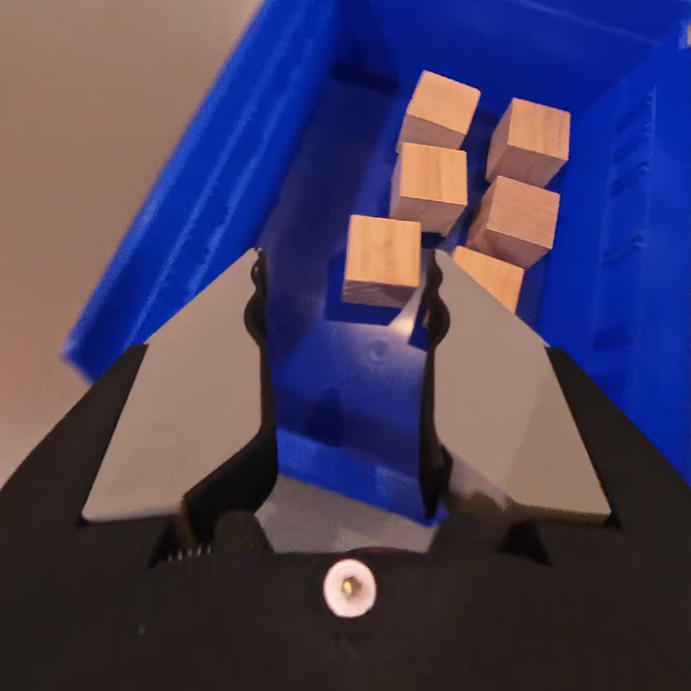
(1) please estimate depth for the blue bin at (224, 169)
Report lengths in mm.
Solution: 194 mm
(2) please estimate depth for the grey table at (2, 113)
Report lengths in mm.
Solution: 272 mm
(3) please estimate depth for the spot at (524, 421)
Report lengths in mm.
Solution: 77 mm
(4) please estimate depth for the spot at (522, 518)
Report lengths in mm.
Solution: 65 mm
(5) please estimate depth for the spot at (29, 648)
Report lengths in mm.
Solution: 53 mm
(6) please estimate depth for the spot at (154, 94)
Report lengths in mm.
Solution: 284 mm
